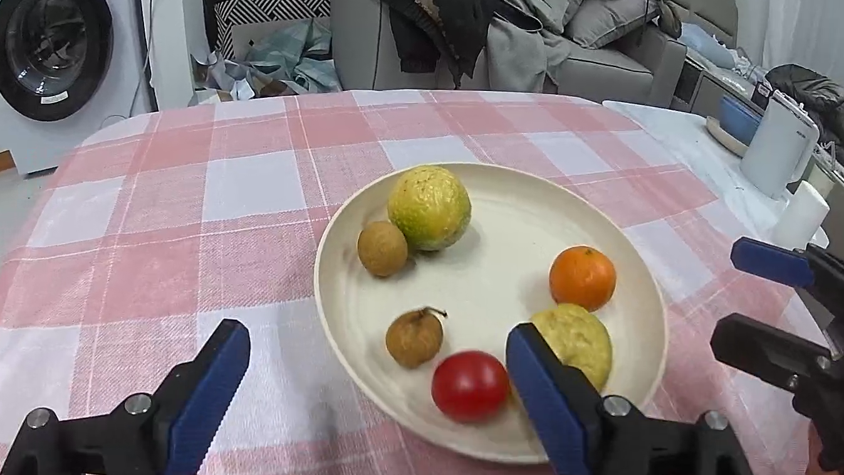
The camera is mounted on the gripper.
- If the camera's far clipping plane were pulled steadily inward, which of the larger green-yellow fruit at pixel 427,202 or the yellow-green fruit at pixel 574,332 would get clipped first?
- the larger green-yellow fruit
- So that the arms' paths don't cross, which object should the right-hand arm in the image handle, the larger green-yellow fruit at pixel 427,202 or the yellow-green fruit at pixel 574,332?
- the yellow-green fruit
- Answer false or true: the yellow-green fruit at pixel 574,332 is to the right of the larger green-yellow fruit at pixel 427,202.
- true
